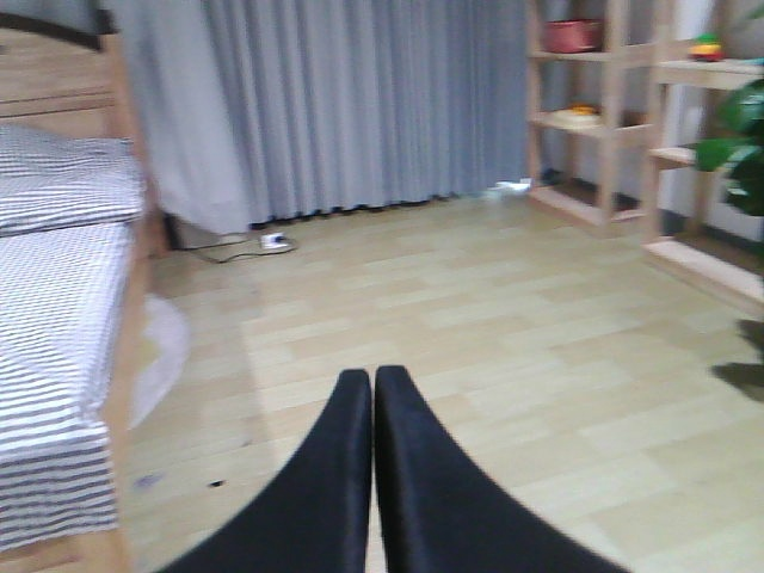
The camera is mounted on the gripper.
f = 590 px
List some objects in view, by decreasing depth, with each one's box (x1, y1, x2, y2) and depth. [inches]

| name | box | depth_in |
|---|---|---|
| wooden shelf | [529, 183, 642, 227] | 120.9 |
| yellow object | [568, 103, 598, 116] | 116.0 |
| gray curtain | [106, 0, 525, 234] | 115.6 |
| red pot | [543, 19, 604, 54] | 108.4 |
| wooden shelf | [529, 112, 651, 148] | 101.8 |
| wooden shelf | [529, 44, 654, 68] | 97.3 |
| wooden shelf | [648, 147, 696, 170] | 92.7 |
| yellow object | [690, 44, 721, 56] | 84.0 |
| colorful toy | [689, 33, 725, 62] | 82.9 |
| wooden shelf | [643, 238, 764, 315] | 81.8 |
| wooden shelf | [654, 60, 764, 91] | 78.3 |
| bed with striped bedding | [0, 127, 142, 552] | 70.6 |

